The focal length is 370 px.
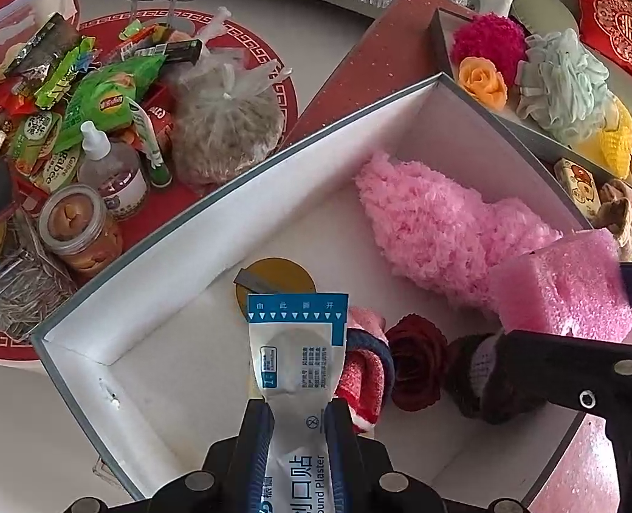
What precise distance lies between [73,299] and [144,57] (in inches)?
18.35

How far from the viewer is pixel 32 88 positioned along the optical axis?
38.5cm

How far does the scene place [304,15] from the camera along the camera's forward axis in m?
1.23

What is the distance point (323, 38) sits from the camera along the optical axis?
1180 mm

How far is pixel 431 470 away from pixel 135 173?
438mm

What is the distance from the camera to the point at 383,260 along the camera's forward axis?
0.27 metres

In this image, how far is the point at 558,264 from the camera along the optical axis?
0.10 meters

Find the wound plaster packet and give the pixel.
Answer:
(298,385)

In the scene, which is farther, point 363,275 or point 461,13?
point 461,13

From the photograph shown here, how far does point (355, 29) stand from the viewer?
1.22 meters

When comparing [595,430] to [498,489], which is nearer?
[498,489]

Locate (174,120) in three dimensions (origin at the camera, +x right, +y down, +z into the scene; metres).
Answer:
(-0.187, -0.191, 0.462)

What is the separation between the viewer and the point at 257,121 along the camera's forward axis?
0.46 m

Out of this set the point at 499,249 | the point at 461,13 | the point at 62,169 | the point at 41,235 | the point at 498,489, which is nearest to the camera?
the point at 498,489

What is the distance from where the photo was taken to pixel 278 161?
17.4cm

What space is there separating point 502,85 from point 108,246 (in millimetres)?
475

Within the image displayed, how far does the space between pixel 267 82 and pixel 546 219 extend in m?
0.34

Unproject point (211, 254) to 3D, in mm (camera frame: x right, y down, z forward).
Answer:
(-57, -2, 200)
